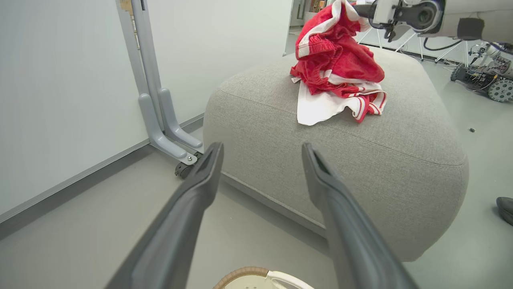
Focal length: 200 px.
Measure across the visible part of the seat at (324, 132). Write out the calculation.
True span ≈ 51.0 cm
Endpoints: (211, 95), (468, 179)
Span in pixels = √((468 - 211)² + (179 - 95)²) = 270 px
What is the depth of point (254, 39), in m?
0.997
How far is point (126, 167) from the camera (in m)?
0.655
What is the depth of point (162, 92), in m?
0.647
